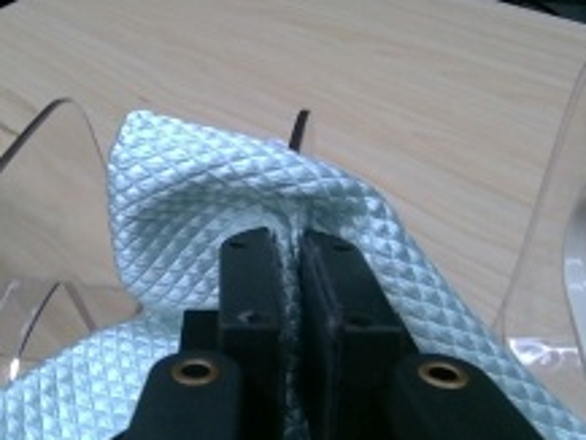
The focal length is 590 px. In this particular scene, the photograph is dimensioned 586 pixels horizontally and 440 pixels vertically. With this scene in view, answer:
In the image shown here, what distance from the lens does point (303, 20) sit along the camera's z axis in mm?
475

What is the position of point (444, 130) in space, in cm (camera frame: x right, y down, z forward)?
(9.0, -5.4, 37.0)

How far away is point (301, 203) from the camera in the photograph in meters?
0.104

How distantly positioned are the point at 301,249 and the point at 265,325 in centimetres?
2.8

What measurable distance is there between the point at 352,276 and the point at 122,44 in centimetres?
42.5

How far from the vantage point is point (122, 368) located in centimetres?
10.5

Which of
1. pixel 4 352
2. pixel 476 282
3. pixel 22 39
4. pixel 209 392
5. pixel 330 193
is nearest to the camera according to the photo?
pixel 209 392

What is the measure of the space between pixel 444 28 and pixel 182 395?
44.3cm

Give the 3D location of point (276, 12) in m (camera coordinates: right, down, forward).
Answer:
(-0.015, -0.170, 0.486)

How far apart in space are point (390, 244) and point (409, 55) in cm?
35.5

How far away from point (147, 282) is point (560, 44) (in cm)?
41.4

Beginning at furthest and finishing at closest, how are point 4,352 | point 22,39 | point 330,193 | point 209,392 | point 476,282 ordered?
1. point 22,39
2. point 476,282
3. point 4,352
4. point 330,193
5. point 209,392

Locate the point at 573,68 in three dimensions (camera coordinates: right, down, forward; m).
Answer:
(0.184, -0.100, 0.413)

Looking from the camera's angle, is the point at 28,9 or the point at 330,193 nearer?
the point at 330,193

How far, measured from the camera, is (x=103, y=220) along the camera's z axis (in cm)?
32.3

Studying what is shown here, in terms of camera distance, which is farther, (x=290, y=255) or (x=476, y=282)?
(x=476, y=282)

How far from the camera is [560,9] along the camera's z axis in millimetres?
1711

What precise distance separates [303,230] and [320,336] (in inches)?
1.15

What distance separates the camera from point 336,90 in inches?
15.95

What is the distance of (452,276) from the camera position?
0.291 meters

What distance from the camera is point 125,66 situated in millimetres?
435

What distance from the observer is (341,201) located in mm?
102

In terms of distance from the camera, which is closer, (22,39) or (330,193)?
(330,193)
